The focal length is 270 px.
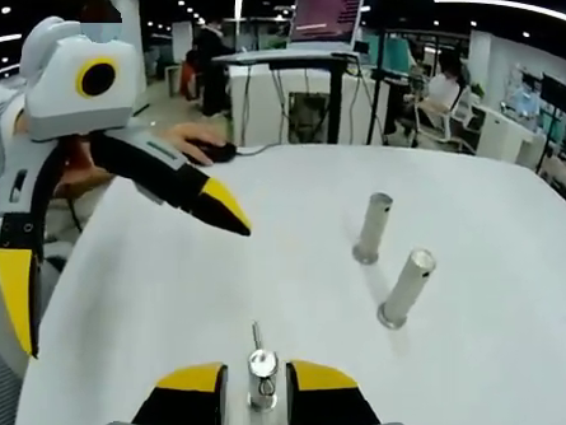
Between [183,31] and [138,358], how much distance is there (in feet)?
19.280

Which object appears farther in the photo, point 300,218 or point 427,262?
point 300,218

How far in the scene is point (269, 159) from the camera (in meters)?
0.422

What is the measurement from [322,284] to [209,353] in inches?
4.18

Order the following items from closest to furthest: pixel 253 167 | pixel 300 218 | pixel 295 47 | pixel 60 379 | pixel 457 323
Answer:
pixel 60 379 < pixel 457 323 < pixel 300 218 < pixel 253 167 < pixel 295 47

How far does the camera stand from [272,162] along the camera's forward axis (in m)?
0.412

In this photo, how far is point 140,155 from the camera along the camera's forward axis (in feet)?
0.545

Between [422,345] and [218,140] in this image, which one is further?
[218,140]

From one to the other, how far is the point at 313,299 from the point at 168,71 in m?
5.605

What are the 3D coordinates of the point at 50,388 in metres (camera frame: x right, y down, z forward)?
(-0.165, 0.124, 0.106)

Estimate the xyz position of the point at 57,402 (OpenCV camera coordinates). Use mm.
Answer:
(-153, 128, 100)

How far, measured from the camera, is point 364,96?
68.98 inches

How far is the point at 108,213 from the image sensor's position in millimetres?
291

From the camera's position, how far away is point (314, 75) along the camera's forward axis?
5.742 ft

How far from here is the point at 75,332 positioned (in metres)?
0.152

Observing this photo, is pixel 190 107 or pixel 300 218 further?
pixel 190 107

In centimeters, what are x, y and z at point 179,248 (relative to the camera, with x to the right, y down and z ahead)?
(-9.8, 3.4, 24.4)

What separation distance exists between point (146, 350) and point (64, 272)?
0.141 metres

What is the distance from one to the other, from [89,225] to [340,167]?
14.25 inches

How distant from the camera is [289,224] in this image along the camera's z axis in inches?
11.13

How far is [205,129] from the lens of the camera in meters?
0.398

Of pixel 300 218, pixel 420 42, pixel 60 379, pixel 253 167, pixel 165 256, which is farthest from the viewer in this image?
pixel 420 42

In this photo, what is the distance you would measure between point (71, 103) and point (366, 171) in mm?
388
